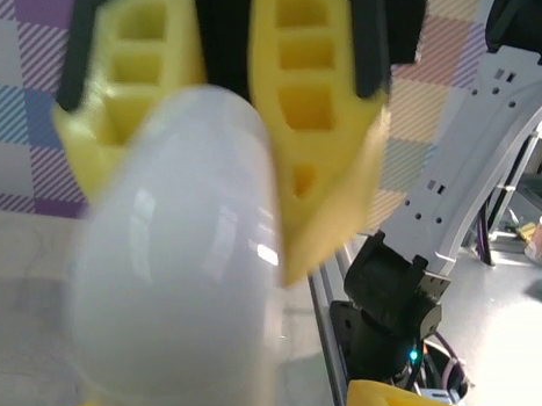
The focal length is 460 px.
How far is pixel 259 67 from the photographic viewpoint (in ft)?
0.29

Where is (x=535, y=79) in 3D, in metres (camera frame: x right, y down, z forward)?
(0.205, -0.095, 0.364)

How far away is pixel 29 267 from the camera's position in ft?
1.79

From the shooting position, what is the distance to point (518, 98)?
37.0cm

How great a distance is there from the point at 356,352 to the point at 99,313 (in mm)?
464

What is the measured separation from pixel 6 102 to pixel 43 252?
0.805ft

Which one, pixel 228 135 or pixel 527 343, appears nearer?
pixel 228 135

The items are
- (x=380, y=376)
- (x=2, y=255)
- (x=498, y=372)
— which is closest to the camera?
(x=380, y=376)

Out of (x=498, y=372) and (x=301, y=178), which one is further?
(x=498, y=372)

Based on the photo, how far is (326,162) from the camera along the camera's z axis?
79 millimetres

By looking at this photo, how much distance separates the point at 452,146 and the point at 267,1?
0.34 meters

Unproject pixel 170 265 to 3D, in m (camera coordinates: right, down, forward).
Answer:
(-0.009, 0.005, 0.039)

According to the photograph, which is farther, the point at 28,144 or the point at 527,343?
the point at 28,144

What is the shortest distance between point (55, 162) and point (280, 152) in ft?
2.34

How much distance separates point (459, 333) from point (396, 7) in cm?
53.3

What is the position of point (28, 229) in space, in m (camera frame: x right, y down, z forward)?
(-0.338, 0.036, 0.621)

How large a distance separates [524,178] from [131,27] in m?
1.25

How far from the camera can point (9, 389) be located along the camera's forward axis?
0.39 meters

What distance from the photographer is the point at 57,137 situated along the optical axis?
69.0cm

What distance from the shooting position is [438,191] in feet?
1.31

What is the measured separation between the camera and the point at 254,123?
0.07 meters

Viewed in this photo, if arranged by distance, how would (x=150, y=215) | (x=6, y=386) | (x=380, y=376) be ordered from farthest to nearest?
(x=380, y=376)
(x=6, y=386)
(x=150, y=215)

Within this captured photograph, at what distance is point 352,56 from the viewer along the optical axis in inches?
3.45
